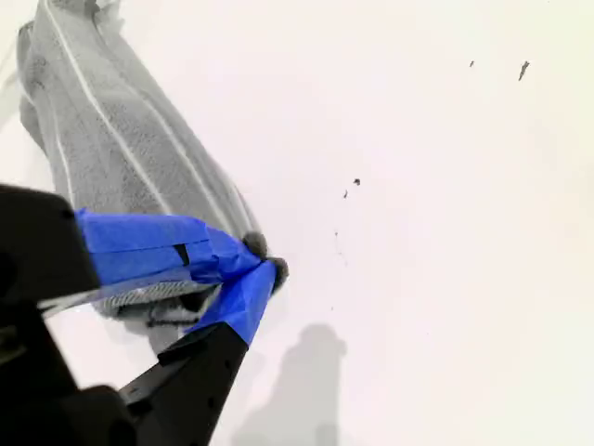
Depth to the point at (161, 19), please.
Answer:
That's 285 mm.
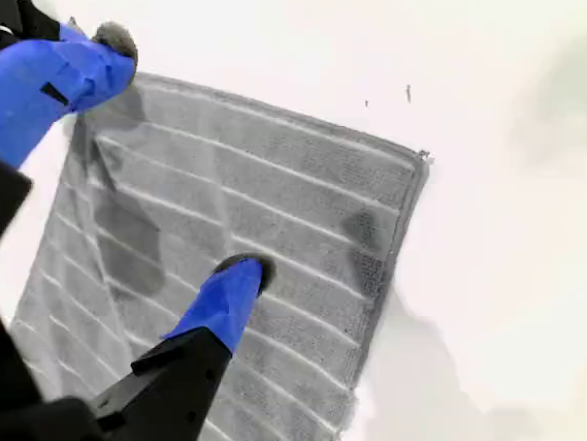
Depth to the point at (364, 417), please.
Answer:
That's 239 mm.
